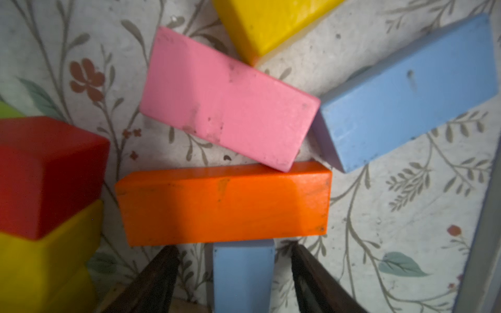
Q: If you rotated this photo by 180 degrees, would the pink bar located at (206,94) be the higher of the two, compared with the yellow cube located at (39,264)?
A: no
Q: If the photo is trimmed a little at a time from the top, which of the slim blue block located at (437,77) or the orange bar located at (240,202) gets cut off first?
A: the slim blue block
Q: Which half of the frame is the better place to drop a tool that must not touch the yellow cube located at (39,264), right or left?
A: right
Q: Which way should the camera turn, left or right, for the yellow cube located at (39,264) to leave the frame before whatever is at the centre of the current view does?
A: right
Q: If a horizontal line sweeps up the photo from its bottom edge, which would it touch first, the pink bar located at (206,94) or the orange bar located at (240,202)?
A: the orange bar
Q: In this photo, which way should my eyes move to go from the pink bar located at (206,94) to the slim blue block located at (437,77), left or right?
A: right
